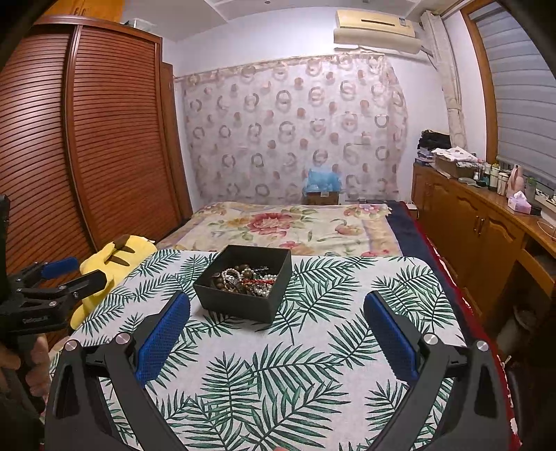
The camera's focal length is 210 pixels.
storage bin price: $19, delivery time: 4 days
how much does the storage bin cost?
the storage bin costs $19.
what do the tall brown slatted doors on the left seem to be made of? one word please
wood
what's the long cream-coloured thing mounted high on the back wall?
an air conditioner
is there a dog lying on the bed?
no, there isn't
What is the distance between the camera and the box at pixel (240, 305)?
roughly 298 millimetres
